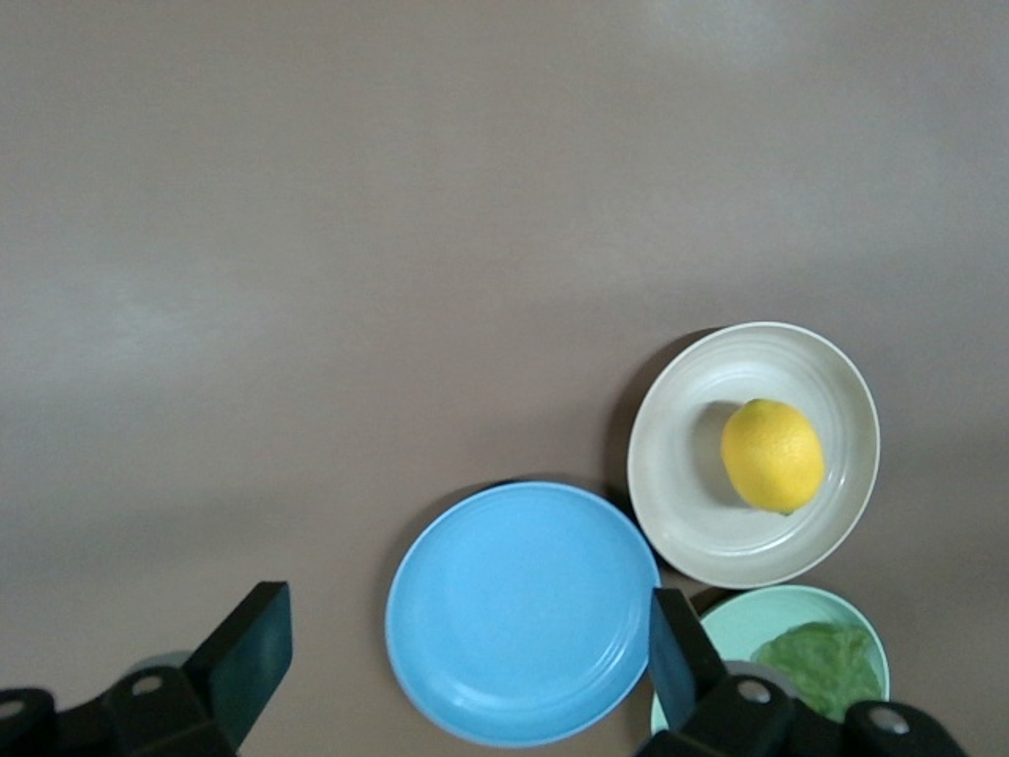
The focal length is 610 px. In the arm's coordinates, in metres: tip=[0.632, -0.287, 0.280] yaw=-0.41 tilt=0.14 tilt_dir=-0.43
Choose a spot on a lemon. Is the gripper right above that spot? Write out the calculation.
Lemon: pixel (771, 456)
Where the gripper would land: (443, 440)
Gap right in the image ≈ 0.213 m
Gap up in the image ≈ -0.010 m
Image right, in the arm's axes = (cos(yaw), sin(yaw)) = (cos(-0.41), sin(-0.41)) = (0.917, -0.399)
Image up, in the arm's axes = (-sin(yaw), cos(yaw)) = (0.399, 0.917)
Move = gap right × image right + gap up × image up = 0.213 × (0.917, -0.399) + (-0.010) × (0.399, 0.917) = (0.191, -0.094) m
Goal = tip + move = (0.632, -0.287) + (0.191, -0.094) = (0.823, -0.381) m
Distance to move = √(0.191² + (-0.094)²) = 0.213 m
Lined up (within 0.02 m)? 0.213 ≥ 0.02, so no
